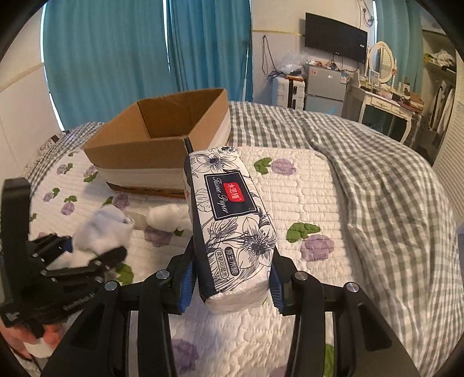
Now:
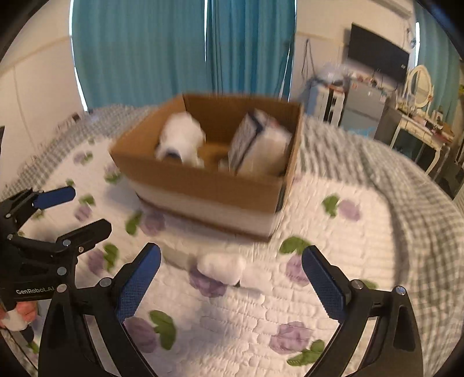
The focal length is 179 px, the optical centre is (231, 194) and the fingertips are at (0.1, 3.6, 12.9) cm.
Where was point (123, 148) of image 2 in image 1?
[93, 144]
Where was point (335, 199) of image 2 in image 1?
[268, 160]
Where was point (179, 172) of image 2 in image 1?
[132, 149]
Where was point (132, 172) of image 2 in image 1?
[100, 161]
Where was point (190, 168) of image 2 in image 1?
[138, 142]
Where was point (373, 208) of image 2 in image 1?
[311, 163]
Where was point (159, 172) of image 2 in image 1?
[119, 154]
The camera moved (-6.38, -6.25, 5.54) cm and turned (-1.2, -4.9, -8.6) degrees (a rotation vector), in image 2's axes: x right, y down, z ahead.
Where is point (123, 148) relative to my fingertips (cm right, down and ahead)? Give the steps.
Same point in image 1: (93, 144)
Lens distortion: too large to triangulate
Depth by eye ~ 20.7 cm
Right of the camera ~ -14.8 cm
Down from the camera ~ -6.3 cm
Offset = (right, down, depth) - fingertips = (-14.8, -6.3, 20.7) - (0.1, 3.6, 12.9) = (-14.9, -9.9, 7.8) cm
If I closed now, would that point be between the fingertips? no
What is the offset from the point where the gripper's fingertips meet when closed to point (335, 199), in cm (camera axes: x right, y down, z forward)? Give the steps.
Same point in image 1: (268, 160)
Lens distortion: too large to triangulate
Depth by eye ~ 25.3 cm
Right of the camera ~ 16.7 cm
Down from the camera ~ 0.7 cm
Offset = (right, down, depth) - fingertips = (16.7, 0.7, 25.3) - (0.1, 3.6, 12.9) = (16.6, -2.9, 12.4) cm
If I closed now, would that point be between the fingertips? no
